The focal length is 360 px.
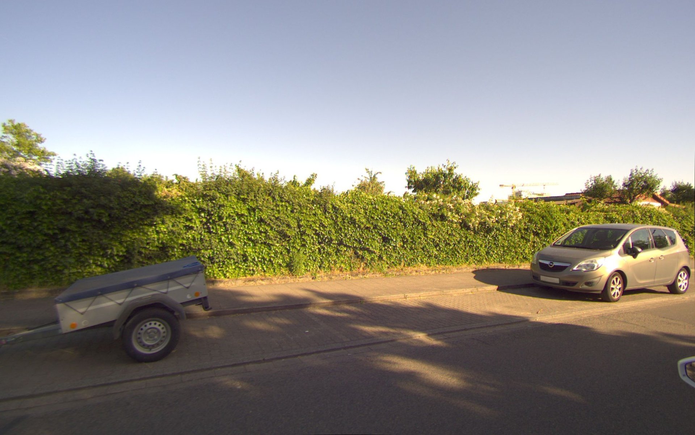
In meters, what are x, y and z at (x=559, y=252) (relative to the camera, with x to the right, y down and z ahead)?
(4.52, 0.67, 7.68)

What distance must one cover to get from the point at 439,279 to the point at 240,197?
15.3ft

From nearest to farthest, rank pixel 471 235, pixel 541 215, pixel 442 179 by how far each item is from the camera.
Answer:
1. pixel 471 235
2. pixel 541 215
3. pixel 442 179

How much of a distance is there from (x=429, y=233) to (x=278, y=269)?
4657 millimetres

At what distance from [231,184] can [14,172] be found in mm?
3673

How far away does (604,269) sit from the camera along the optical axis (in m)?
7.36

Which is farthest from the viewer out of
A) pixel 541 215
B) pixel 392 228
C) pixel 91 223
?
pixel 541 215

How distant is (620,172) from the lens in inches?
719

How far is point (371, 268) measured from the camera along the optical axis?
28.9ft

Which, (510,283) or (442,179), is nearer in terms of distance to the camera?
(510,283)

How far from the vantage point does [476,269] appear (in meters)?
9.18

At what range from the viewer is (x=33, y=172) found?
20.3 ft

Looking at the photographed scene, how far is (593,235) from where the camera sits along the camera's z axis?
9.11 metres

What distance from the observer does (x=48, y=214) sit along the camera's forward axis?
21.2 ft

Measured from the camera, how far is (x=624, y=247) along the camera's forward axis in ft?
25.5

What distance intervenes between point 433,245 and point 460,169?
39.6 feet

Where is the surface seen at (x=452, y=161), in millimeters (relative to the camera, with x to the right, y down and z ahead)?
(5684, -3105, 19769)

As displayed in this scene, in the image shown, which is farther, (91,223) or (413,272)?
(413,272)

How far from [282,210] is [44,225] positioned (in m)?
4.37

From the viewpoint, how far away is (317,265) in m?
8.49

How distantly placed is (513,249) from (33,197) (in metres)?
12.5

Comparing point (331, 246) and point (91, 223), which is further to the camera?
point (331, 246)

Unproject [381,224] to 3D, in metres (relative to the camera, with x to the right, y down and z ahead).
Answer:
(0.85, 0.10, 9.63)
